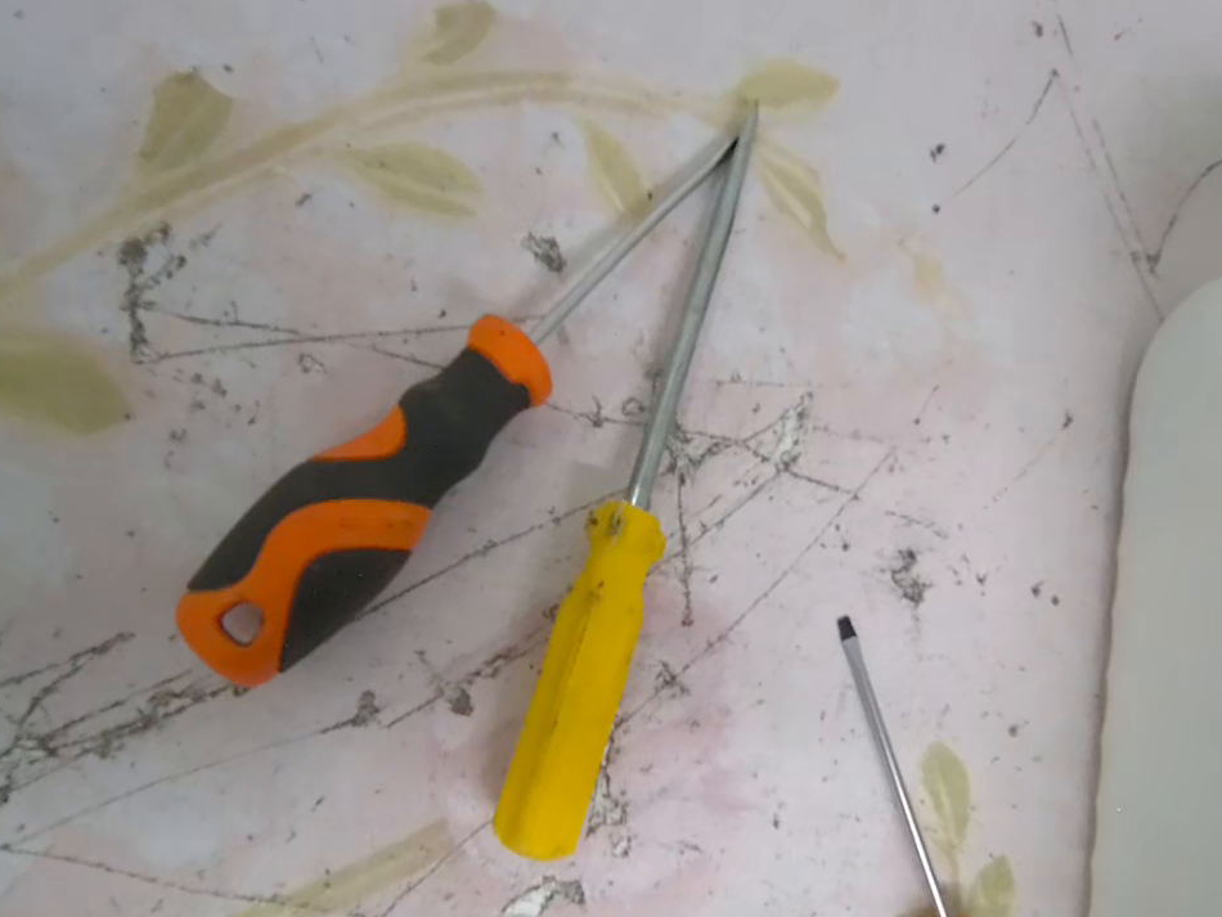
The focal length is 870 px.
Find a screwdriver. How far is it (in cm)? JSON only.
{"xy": [328, 530], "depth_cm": 14.9}
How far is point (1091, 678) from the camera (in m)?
0.232
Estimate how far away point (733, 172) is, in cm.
19.4
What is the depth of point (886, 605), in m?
0.212
